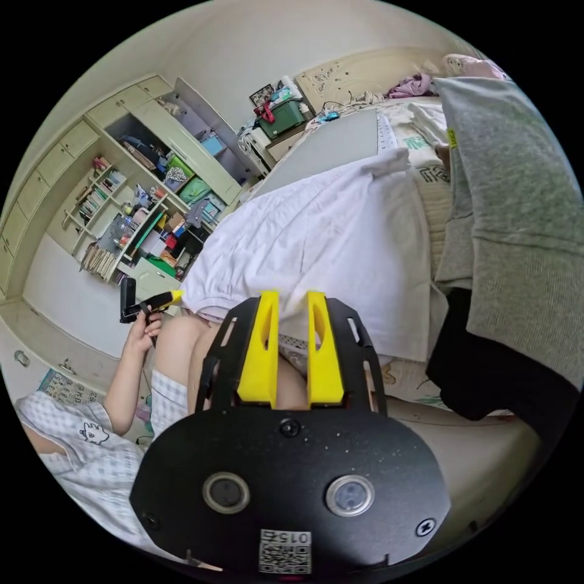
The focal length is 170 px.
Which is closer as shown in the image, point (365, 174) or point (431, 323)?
point (431, 323)

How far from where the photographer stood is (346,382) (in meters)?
0.06

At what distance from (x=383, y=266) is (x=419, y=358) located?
106 mm

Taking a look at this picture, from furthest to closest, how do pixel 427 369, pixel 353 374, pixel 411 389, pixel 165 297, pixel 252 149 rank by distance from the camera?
pixel 252 149 > pixel 165 297 > pixel 411 389 > pixel 427 369 > pixel 353 374

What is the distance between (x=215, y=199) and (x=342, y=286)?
9.159ft

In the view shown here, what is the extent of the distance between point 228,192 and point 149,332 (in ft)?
8.79

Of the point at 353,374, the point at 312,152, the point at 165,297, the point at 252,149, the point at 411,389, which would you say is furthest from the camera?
the point at 252,149

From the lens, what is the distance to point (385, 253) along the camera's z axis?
0.18m

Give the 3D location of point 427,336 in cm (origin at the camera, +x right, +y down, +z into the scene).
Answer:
(13.3, 4.0, 13.1)

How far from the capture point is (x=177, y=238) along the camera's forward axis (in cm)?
201.0

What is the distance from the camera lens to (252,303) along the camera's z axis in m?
0.10

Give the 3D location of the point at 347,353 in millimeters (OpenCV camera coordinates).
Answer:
(27, 27, 74)

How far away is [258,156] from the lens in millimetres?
1777

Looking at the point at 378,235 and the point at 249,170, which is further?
the point at 249,170

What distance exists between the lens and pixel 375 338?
15.9cm

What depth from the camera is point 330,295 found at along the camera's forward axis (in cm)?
19.0

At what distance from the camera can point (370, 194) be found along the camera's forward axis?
23.4 cm

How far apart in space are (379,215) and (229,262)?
301 millimetres

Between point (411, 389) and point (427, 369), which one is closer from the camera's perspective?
point (427, 369)

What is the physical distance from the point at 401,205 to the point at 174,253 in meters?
2.76

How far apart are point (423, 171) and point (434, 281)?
27.3cm

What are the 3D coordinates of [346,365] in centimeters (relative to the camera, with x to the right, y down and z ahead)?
(2.5, 3.1, 6.9)

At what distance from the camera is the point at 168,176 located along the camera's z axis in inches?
61.94
